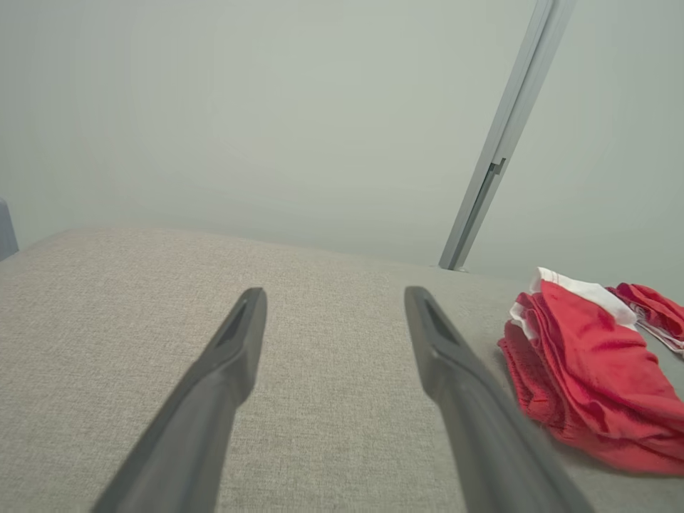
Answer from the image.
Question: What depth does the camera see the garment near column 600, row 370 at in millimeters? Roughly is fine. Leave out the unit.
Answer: 240

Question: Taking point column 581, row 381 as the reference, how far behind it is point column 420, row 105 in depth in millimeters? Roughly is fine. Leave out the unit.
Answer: 429

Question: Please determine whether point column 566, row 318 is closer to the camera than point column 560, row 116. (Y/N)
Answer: Y

